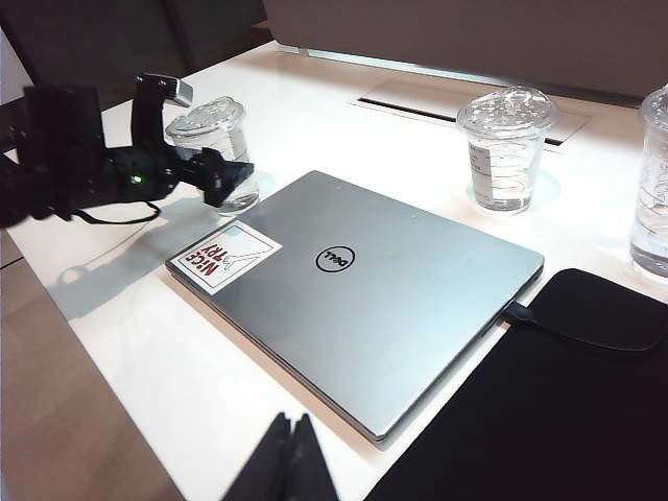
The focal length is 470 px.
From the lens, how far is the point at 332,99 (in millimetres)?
867

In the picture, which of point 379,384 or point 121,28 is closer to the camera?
point 379,384

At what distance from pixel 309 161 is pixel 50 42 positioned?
2.37 metres

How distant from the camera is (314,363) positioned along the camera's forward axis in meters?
0.38

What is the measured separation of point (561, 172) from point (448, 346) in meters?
0.31

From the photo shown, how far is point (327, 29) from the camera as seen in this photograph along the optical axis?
0.98 m

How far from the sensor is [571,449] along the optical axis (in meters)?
0.30

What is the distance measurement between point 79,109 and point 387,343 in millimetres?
332

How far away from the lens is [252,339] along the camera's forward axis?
1.382ft

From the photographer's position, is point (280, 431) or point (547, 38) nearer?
point (280, 431)

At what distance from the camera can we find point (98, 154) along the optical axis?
446 millimetres

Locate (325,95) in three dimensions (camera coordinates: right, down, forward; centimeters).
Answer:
(-2.8, -28.6, 88.7)

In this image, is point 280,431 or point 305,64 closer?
point 280,431

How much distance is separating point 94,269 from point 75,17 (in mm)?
2438

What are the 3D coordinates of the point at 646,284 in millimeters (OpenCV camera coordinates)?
(264, 30, 410)

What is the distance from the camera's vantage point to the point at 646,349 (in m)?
0.35

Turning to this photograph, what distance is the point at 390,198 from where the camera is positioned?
54.2cm

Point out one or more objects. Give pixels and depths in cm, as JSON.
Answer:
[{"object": "white counter", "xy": [158, 354], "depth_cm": 44.1}, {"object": "coffee cup", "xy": [227, 138], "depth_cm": 55.2}]
